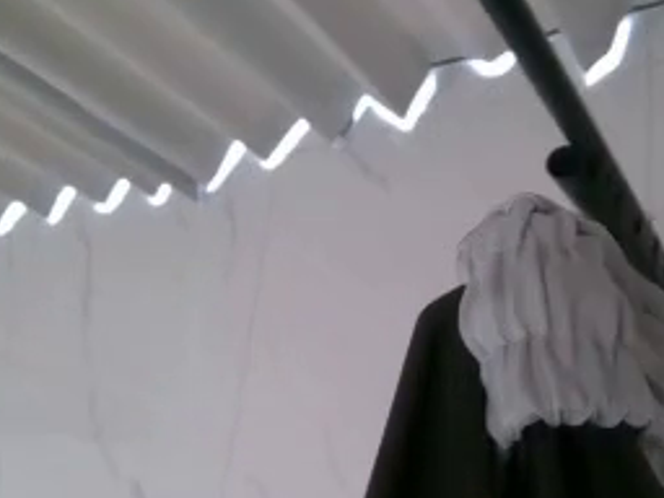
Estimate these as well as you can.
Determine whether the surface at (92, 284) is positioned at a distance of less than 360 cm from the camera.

yes

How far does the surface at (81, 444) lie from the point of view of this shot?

Somewhere near 185 cm.

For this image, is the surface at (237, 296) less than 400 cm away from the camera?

yes

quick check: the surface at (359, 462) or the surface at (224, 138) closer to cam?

The surface at (359, 462) is closer.

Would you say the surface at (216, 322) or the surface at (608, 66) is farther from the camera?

The surface at (216, 322) is more distant.

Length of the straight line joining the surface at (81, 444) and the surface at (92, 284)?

Approximately 41 cm.

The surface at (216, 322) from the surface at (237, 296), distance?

7 cm

